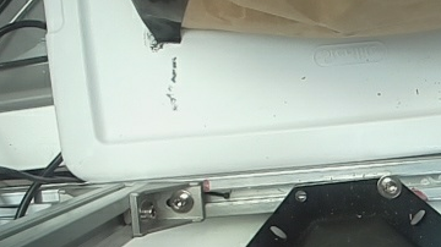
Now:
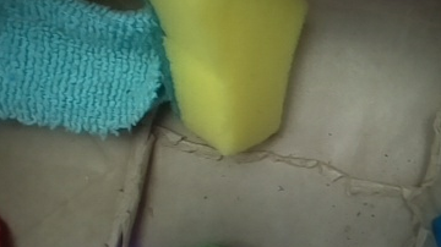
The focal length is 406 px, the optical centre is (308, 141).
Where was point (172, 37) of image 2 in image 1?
out of view
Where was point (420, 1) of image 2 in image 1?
out of view
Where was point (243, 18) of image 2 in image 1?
out of view
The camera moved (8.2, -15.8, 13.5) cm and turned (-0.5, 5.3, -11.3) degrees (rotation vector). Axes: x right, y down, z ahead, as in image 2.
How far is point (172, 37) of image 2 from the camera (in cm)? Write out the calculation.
In image 1: out of view, so can't triangulate
Estimated depth ≈ 11.2 cm
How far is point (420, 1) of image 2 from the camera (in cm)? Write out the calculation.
In image 1: out of view, so can't triangulate
Estimated depth ≈ 15.7 cm
